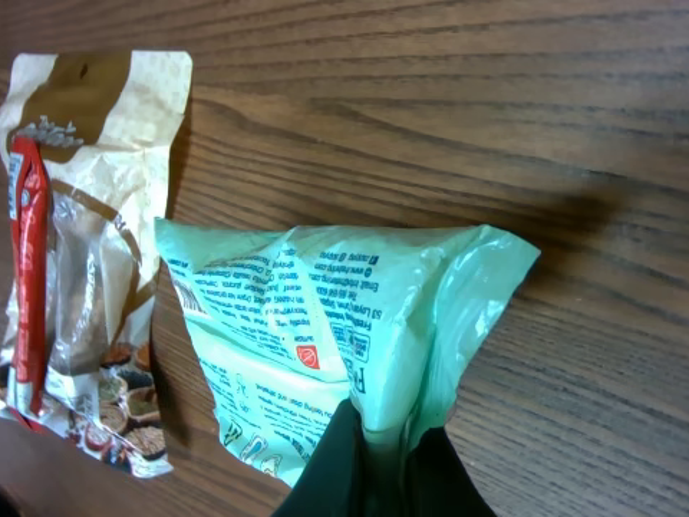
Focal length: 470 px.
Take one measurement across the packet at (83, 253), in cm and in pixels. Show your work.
Actual size ≈ 21.4 cm
Endpoints: (73, 441), (94, 53)
Size in the image = √((94 - 73)² + (441 - 53)²) = 389 px
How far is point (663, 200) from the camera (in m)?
0.123
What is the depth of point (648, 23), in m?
0.119
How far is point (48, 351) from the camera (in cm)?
24.2
